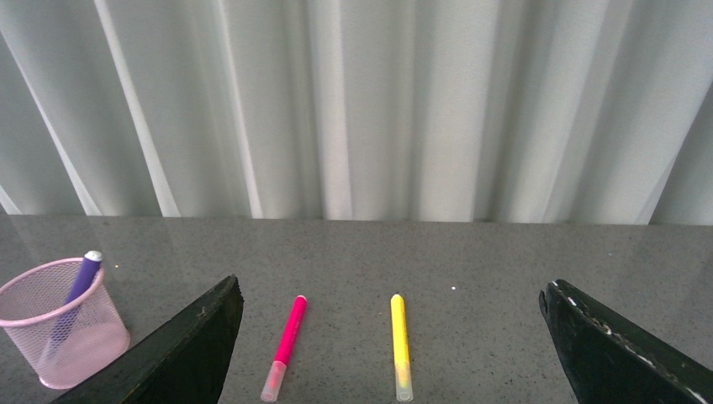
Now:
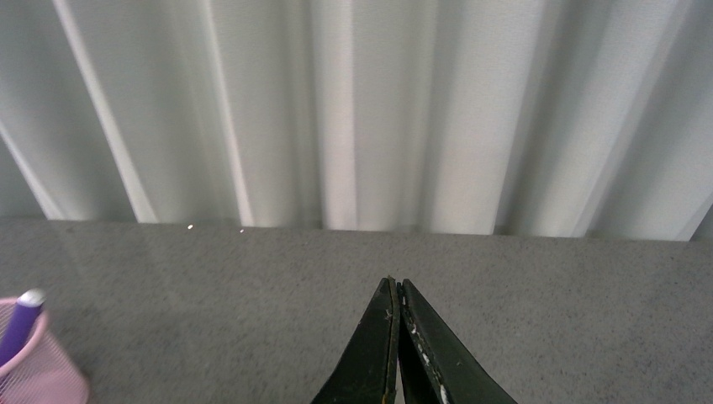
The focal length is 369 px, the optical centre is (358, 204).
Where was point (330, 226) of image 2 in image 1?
[329, 217]
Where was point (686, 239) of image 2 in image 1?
[645, 223]
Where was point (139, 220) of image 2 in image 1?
[165, 214]
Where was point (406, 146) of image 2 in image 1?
[393, 145]
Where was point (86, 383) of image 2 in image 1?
[127, 332]
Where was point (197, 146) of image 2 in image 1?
[215, 149]
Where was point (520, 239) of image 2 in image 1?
[495, 225]
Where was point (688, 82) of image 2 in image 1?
[630, 85]
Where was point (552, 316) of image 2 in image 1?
[518, 283]
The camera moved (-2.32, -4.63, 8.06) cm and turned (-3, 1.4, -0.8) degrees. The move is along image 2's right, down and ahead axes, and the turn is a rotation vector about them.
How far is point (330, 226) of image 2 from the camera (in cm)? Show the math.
Same point in image 1: (329, 217)
Lens distortion: small
Corrected for the turn = (329, 217) rotated by (3, -1.4, 0.8) degrees = (320, 197)
Parallax in y = 197 − 226 = -29 px
Pixels from centre = 197 − 204 = -7 px
Depth = (focal length × move down − pixels from centre × move ahead) / parallax = (369 × (-4.63) − (-7) × 8.06) / (-29) = (-1708.47 − (-56.42)) / (-29) = -1652.05 / (-29) = 57.0 cm
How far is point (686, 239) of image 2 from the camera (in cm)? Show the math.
Same point in image 1: (645, 223)
Lens distortion: small
Corrected for the turn = (645, 223) rotated by (3, -1.4, 0.8) degrees = (630, 207)
Parallax in x = 630 − 686 = -56 px
Pixels from centre = 630 − 358 = 272 px
Depth = (focal length × move right − pixels from centre × move ahead) / parallax = (369 × (-2.32) − 272 × 8.06) / (-56) = (-856.08 − 2192.32) / (-56) = -3048.4 / (-56) = 54.4 cm
